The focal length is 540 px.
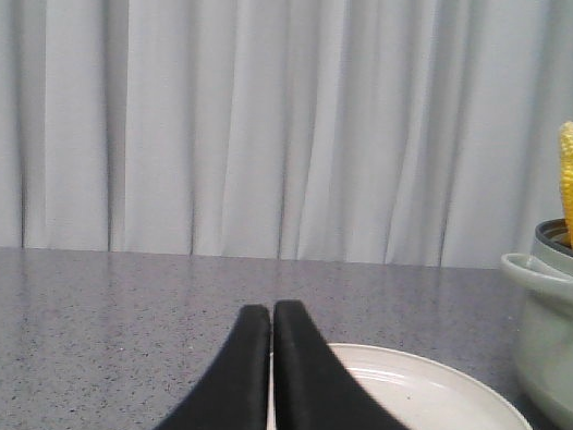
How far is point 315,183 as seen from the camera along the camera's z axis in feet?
2.55

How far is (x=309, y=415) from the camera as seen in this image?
0.246 feet

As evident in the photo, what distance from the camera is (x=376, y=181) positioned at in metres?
0.80

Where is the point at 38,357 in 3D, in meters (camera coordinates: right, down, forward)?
(-0.210, 0.121, 0.458)

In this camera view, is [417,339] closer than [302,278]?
Yes

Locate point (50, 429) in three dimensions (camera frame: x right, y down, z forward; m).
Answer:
(-0.157, 0.143, 0.362)

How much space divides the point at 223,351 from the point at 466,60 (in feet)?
2.51

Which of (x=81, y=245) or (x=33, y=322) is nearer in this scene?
(x=33, y=322)

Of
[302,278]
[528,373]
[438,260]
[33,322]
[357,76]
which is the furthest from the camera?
[438,260]

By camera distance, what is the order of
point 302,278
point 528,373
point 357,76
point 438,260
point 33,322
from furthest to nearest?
point 438,260 > point 357,76 > point 302,278 > point 33,322 > point 528,373

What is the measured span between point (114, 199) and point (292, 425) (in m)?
0.75

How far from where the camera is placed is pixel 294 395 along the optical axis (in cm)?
8.1

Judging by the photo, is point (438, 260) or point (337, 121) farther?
point (438, 260)

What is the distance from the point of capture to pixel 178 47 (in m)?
0.74

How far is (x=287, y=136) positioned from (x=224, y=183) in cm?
11.3

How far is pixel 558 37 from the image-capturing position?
77.4 cm

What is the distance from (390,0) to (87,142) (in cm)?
46.4

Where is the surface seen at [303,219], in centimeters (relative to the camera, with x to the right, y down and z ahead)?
(2.5, 0.7, 78.9)

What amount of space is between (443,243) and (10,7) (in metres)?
0.70

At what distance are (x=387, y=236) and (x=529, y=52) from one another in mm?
320

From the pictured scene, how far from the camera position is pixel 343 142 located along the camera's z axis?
77.2 cm

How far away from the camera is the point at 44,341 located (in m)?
0.49

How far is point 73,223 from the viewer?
77.2 centimetres
